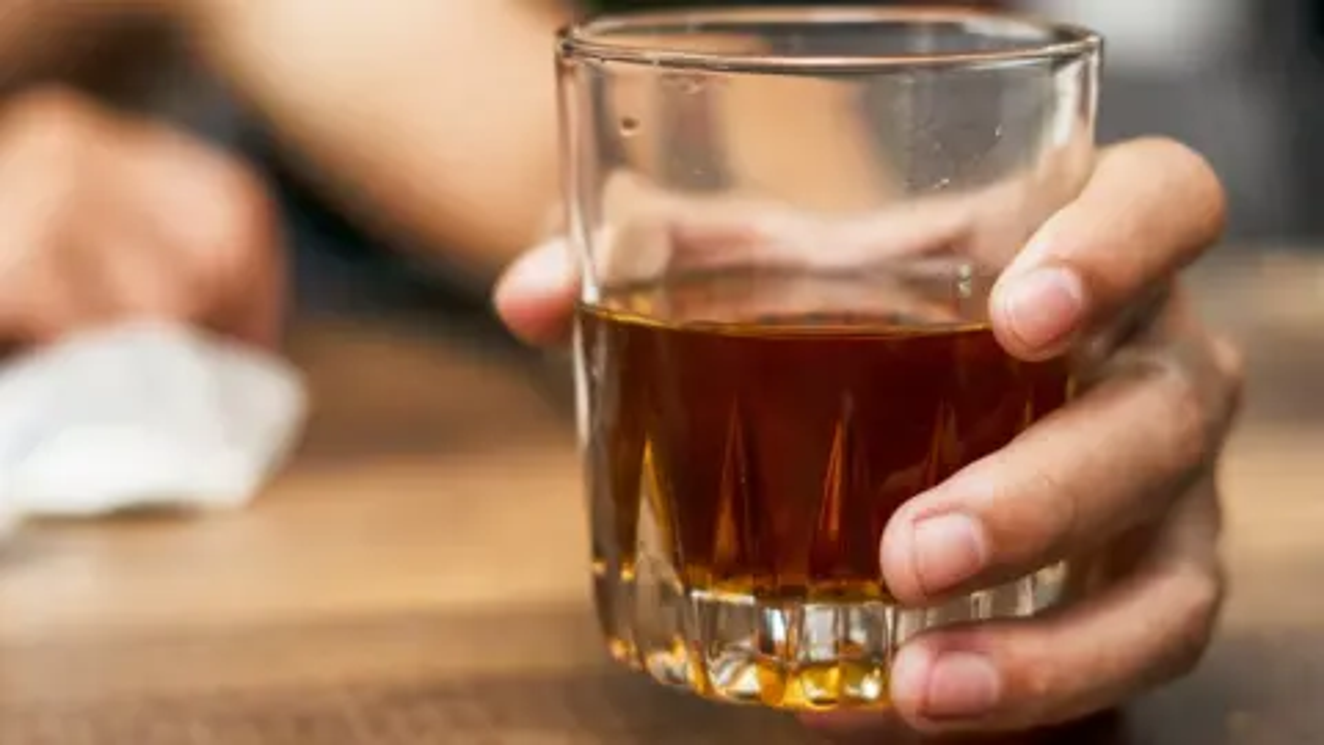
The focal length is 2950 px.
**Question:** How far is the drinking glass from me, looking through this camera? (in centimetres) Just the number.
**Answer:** 46.3

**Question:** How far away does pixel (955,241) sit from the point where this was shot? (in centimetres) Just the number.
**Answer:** 44.2

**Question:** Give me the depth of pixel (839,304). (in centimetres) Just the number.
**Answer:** 47.0

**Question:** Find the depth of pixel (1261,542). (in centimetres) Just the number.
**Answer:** 54.6

